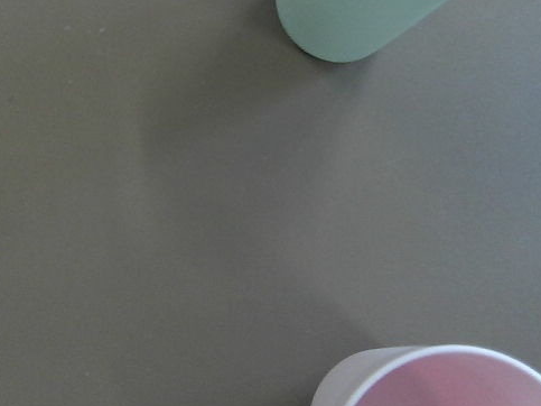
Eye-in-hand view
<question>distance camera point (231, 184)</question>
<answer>Its depth is about 22.2 cm.</answer>
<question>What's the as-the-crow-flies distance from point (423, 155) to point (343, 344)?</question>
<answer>I'd say 9.3 cm.</answer>
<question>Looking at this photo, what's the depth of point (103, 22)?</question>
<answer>Looks like 22.2 cm.</answer>
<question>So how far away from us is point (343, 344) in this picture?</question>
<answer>It's about 22.1 cm away.</answer>
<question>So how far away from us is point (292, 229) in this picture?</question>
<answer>Point (292, 229) sits about 22.4 cm away.</answer>
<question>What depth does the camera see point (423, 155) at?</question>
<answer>Roughly 23.9 cm.</answer>
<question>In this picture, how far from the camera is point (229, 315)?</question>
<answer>21.5 cm.</answer>
